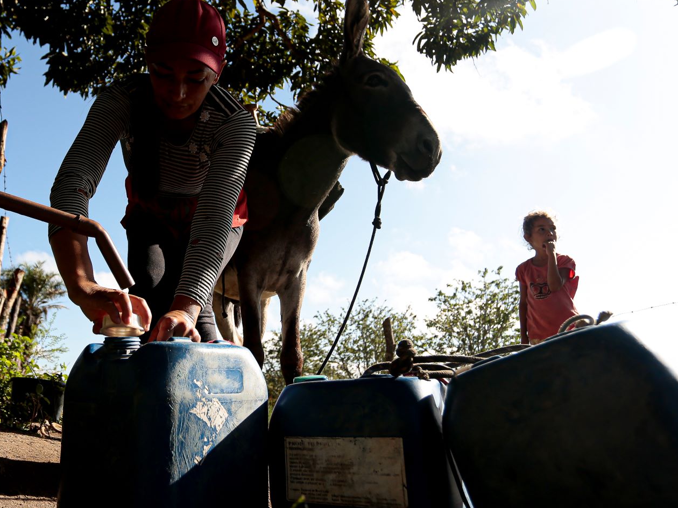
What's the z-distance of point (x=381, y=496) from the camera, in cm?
~109.3 centimetres.
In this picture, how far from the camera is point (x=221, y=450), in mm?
~1136 millimetres.
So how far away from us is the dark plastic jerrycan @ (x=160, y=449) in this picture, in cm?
~107.7 centimetres.
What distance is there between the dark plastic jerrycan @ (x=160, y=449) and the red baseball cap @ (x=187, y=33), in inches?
~36.4 inches.
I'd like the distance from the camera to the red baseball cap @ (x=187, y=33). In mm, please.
~1535 millimetres.
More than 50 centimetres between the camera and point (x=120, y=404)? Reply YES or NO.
YES.
